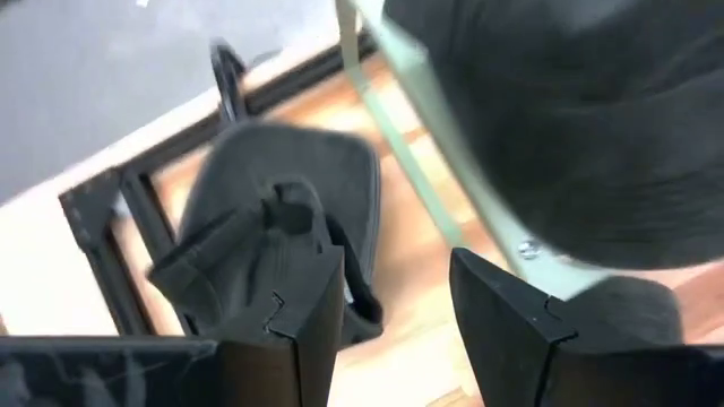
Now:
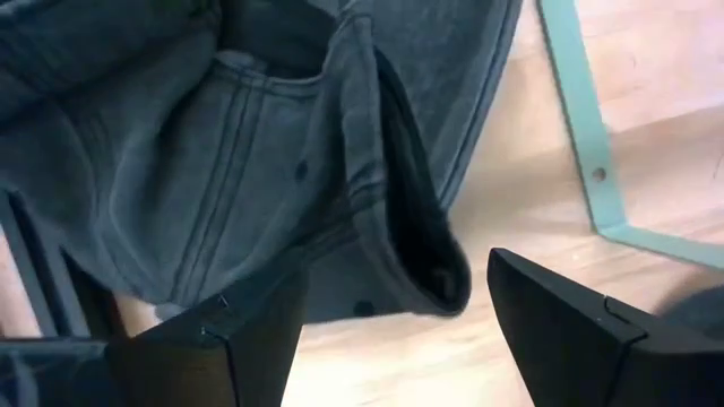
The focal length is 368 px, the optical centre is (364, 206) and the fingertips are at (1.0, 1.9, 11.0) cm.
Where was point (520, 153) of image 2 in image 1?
[402, 250]
